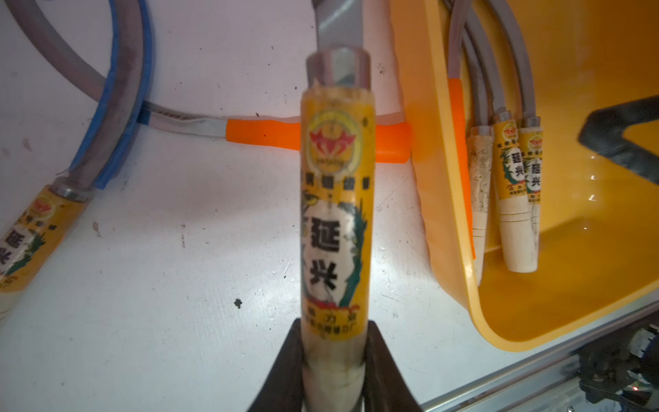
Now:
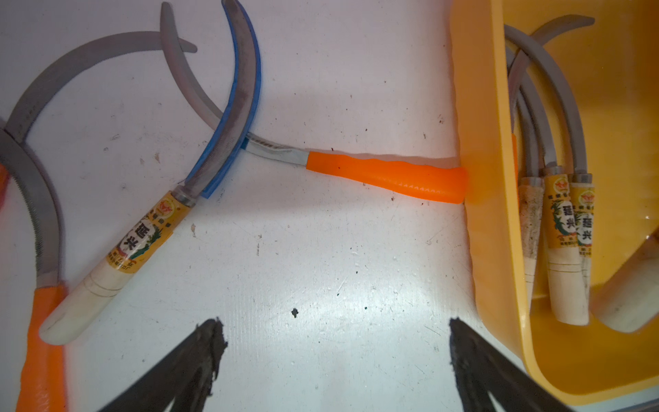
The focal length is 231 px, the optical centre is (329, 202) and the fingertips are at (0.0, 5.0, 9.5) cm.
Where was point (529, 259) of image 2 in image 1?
[479, 213]
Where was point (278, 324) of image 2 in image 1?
[220, 318]
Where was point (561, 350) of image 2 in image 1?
[511, 299]
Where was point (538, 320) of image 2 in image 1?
[491, 273]
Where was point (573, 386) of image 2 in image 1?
[519, 333]
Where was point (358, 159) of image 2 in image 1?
[288, 123]
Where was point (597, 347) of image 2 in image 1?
[546, 290]
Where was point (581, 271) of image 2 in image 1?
[531, 219]
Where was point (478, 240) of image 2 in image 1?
[427, 200]
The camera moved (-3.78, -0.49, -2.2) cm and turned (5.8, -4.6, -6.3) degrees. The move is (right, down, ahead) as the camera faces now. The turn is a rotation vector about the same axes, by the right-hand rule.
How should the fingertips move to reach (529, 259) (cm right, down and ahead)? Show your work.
Match in image 1: (479, 213)
Lens distortion: small
With the camera's turn undone = (479, 213) rotated by (-5.8, 4.6, 6.3) degrees = (506, 257)
Parallax in x = 506 - 529 = -23 px
Pixels from centre = 506 - 329 = 177 px
Depth = (focal length * move right - pixels from centre * move ahead) / parallax = (231 * (-3.78) - 177 * (-2.2)) / (-23) = (-873.18 - (-389.4)) / (-23) = -483.78 / (-23) = 21.0 cm
Right of the camera: about 18.2 cm
Down from the camera: about 4.9 cm
From the fingertips = (right, down, depth) - fingertips = (18.2, 4.9, 21.0) - (0.0, 5.0, 9.5) = (18.2, -0.1, 11.5) cm
Between the fingers? no
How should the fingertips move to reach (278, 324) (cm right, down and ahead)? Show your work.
Match in image 1: (220, 318)
Lens distortion: small
With the camera's turn undone = (220, 318) rotated by (-5.8, 4.6, 6.3) degrees = (223, 332)
Parallax in x = 223 - 278 = -55 px
Pixels from centre = 223 - 329 = -106 px
Depth = (focal length * move right - pixels from centre * move ahead) / parallax = (231 * (-3.78) - (-106) * (-2.2)) / (-55) = (-873.18 - 233.2) / (-55) = -1106.38 / (-55) = 20.1 cm
Right of the camera: about -4.5 cm
Down from the camera: about 10.0 cm
From the fingertips = (right, down, depth) - fingertips = (-4.5, 10.0, 20.1) - (0.0, 5.0, 9.5) = (-4.5, 5.0, 10.6) cm
Between the fingers? no
